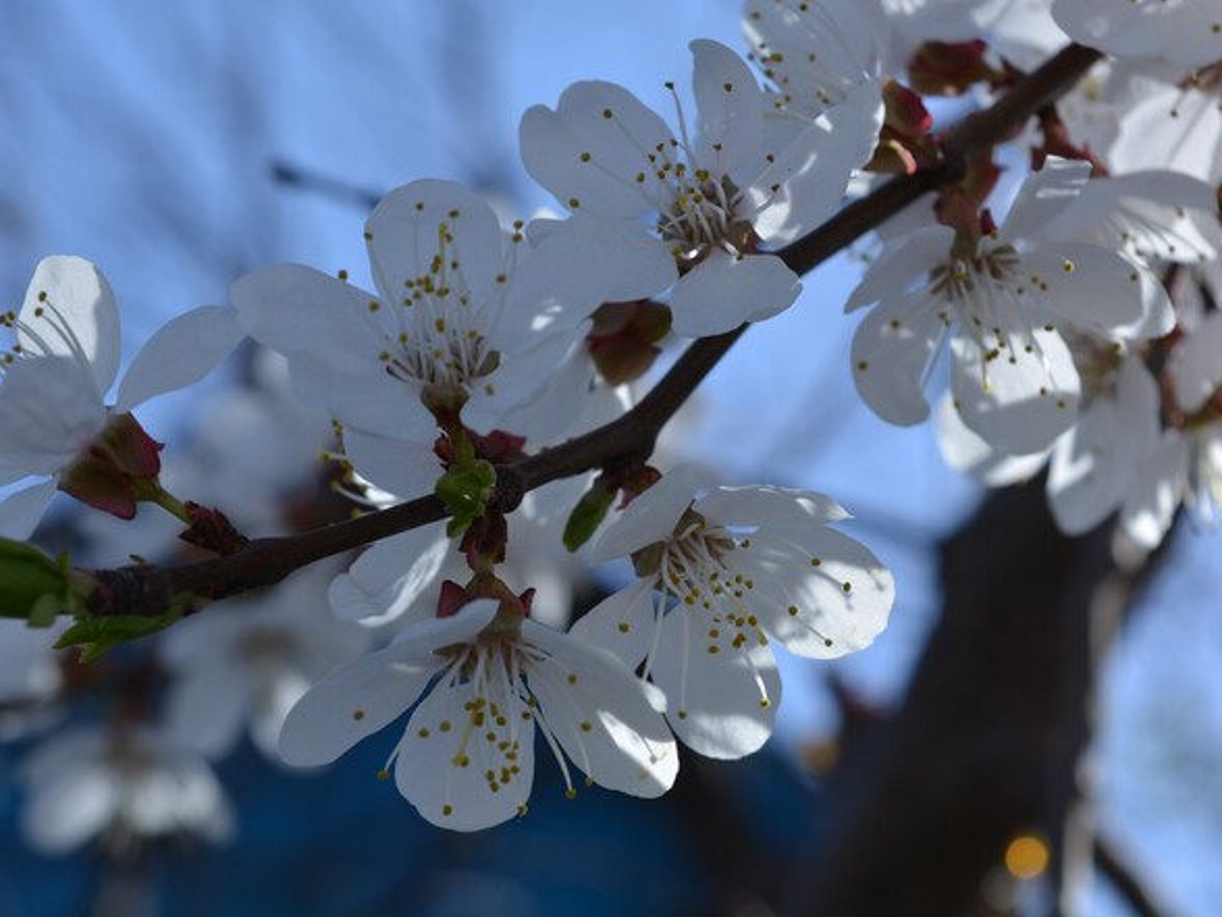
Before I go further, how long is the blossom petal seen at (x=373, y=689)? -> Roughly 18 mm at its longest.
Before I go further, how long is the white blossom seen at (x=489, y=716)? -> About 25 mm, I think.
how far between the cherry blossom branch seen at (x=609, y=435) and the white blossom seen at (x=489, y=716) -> I'd say 22 mm.
